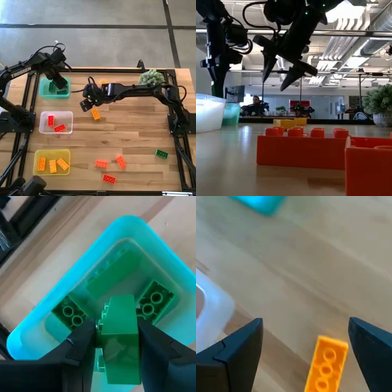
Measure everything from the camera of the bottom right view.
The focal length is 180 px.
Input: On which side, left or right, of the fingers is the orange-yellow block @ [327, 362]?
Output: right
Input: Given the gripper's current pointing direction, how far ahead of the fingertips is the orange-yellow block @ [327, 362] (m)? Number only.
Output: 0.052
